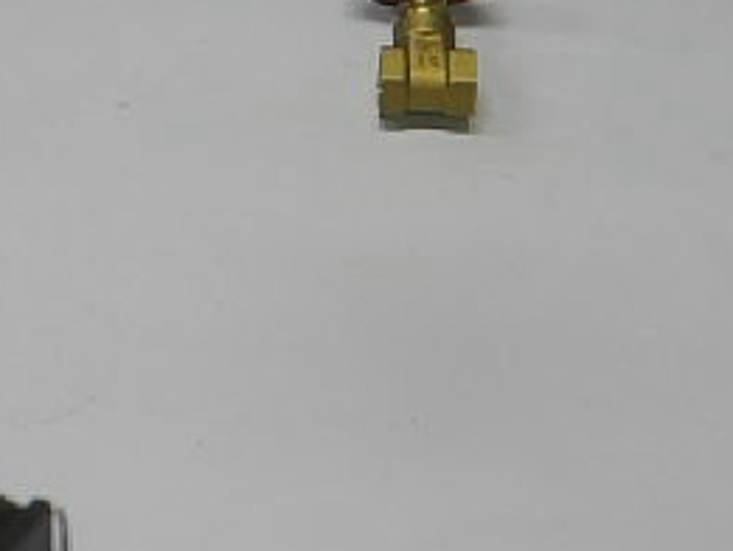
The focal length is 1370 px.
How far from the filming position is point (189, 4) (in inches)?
20.84

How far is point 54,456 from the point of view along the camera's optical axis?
0.396m

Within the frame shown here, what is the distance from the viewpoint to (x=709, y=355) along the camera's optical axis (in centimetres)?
42.9

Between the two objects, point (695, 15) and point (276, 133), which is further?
point (695, 15)

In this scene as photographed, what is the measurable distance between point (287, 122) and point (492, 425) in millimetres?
144

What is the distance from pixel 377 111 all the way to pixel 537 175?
63mm

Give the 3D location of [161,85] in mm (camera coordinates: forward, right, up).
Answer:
(499, -73, 68)

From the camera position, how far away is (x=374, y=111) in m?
0.496

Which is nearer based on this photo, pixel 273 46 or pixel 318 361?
pixel 318 361

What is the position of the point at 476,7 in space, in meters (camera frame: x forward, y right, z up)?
(0.536, 0.043, 0.105)

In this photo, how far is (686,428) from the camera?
41.0 centimetres

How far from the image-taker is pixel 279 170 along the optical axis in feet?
1.556

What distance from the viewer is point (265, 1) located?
53.2 centimetres

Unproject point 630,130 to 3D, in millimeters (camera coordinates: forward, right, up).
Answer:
(494, 96, 52)

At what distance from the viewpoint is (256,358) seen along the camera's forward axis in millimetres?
421

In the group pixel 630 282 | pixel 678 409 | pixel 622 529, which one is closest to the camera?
pixel 622 529

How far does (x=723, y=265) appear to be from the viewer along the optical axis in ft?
1.488

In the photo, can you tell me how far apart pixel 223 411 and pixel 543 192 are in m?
0.140

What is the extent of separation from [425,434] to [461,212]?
0.301ft

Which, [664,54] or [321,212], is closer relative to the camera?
[321,212]

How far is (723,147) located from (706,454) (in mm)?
134

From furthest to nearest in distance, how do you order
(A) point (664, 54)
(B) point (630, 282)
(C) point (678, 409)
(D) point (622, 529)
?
(A) point (664, 54) → (B) point (630, 282) → (C) point (678, 409) → (D) point (622, 529)

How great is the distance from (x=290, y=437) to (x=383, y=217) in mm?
93
